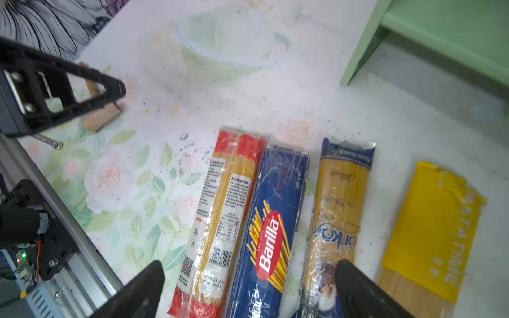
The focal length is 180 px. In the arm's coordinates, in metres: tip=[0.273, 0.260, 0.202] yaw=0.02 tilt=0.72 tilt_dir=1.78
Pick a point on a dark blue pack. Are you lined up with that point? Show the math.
Dark blue pack: at (271, 220)
Going straight down, the gripper lands at: (266, 235)
Gap right in the picture ≈ 0.007 m
Gap up in the picture ≈ 0.019 m
Picture right, in the arm's axes = (cos(yaw), sin(yaw)) = (cos(0.02), sin(0.02)) = (1.000, 0.020)
Picture up, in the arm's axes = (-sin(yaw), cos(yaw)) = (-0.020, 1.000)
Move = gap right × picture right + gap up × picture up = 0.007 × (1.000, 0.020) + 0.019 × (-0.020, 1.000) = (0.007, 0.019) m
New position = tip + move = (0.273, 0.260) + (0.007, 0.019) = (0.280, 0.279) m
Distance to move = √(0.007² + 0.019²) = 0.02025 m
Lined up (within 0.02 m)? 0.02025 ≥ 0.02, so no
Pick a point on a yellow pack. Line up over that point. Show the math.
Yellow pack: at (429, 220)
Going straight down, the gripper lands at: (266, 235)
Gap right in the picture ≈ 0.209 m
Gap up in the picture ≈ 0.019 m
Picture right, in the arm's axes = (cos(yaw), sin(yaw)) = (cos(0.02), sin(0.02)) = (1.000, 0.020)
Picture up, in the arm's axes = (-sin(yaw), cos(yaw)) = (-0.020, 1.000)
Move = gap right × picture right + gap up × picture up = 0.209 × (1.000, 0.020) + 0.019 × (-0.020, 1.000) = (0.209, 0.023) m
New position = tip + move = (0.273, 0.260) + (0.209, 0.023) = (0.482, 0.283) m
Distance to move = √(0.209² + 0.023²) = 0.210 m
Lined up to begin with (within 0.02 m)? 0.210 ≥ 0.02, so no
